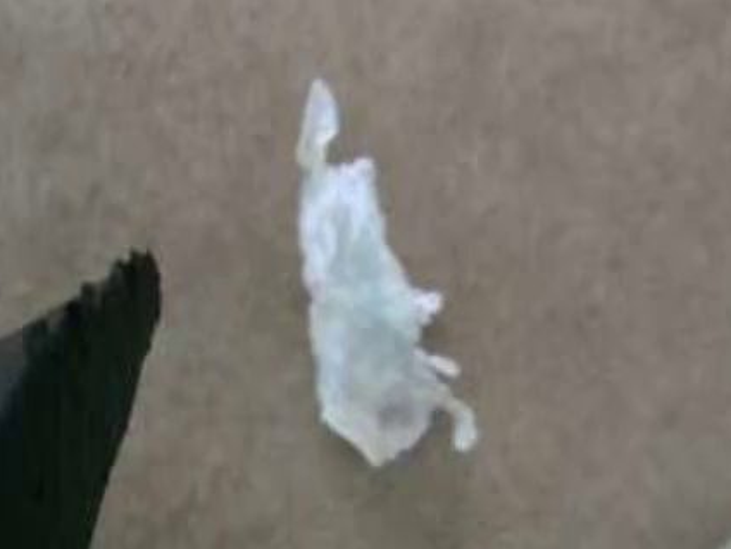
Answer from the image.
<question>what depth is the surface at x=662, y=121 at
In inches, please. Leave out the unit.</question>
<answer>13.5</answer>
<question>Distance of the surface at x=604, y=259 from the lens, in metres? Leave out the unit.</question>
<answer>0.318</answer>
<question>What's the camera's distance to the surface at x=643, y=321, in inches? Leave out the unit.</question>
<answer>12.1</answer>
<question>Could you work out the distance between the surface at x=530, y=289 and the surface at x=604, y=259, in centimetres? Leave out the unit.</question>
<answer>3.1</answer>
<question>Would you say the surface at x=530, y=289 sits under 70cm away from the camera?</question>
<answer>yep</answer>
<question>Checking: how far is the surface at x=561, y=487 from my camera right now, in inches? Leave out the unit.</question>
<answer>11.2</answer>
